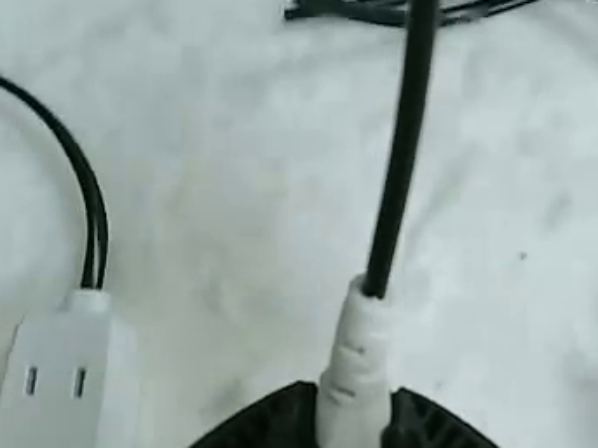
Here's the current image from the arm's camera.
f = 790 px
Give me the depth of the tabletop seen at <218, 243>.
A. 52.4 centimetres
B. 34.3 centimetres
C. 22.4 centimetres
C.
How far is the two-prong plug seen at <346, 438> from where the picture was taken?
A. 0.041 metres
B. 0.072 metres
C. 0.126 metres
C.
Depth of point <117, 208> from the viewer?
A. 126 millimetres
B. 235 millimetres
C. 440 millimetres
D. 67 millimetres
B.
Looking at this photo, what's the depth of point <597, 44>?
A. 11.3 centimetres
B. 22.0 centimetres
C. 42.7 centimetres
B.
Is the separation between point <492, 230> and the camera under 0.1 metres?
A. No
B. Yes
A.
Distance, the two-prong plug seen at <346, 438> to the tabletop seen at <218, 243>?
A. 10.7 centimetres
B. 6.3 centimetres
A.
